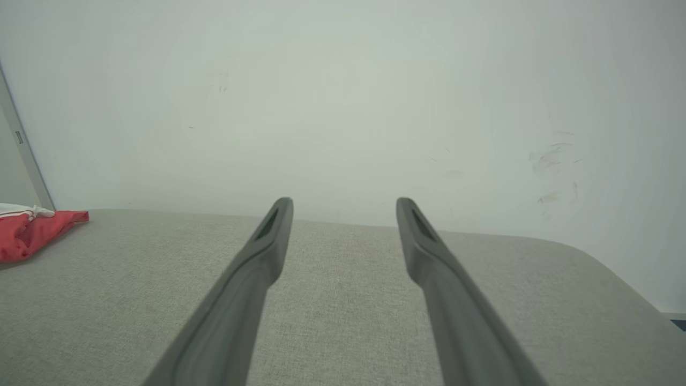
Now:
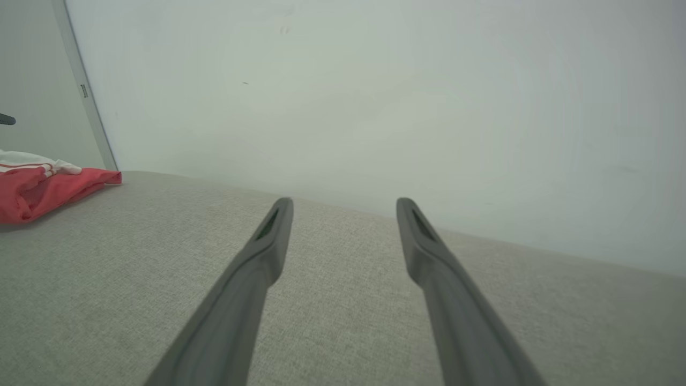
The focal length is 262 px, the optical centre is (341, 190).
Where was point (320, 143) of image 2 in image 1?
[259, 172]
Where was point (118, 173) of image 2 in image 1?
[85, 213]
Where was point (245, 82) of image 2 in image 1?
[190, 127]
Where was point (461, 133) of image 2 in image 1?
[358, 158]
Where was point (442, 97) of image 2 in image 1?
[342, 135]
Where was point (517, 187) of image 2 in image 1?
[399, 191]
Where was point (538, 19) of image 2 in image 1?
[393, 85]
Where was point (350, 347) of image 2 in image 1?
[286, 287]
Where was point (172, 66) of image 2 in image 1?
[118, 113]
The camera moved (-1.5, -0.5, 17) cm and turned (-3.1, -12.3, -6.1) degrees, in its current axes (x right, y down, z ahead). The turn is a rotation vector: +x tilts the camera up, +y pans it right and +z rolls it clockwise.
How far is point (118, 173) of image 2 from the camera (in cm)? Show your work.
In image 1: (85, 213)
Lens distortion: too large to triangulate
Depth by eye ~ 43.4 cm
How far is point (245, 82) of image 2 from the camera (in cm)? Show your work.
In image 1: (190, 127)
Lens distortion: small
Corrected for the turn = (190, 127) rotated by (3.1, 12.3, 6.1) degrees = (263, 106)
Shift in y = 106 - 82 = 24 px
Pixels from centre = 106 - 190 = -84 px
Depth = (focal length * move down - pixels from centre * move ahead) / shift = (262 * (-0.5) - (-84) * 17) / 24 = (-131 - (-1428)) / 24 = 1297 / 24 = 54.0 cm
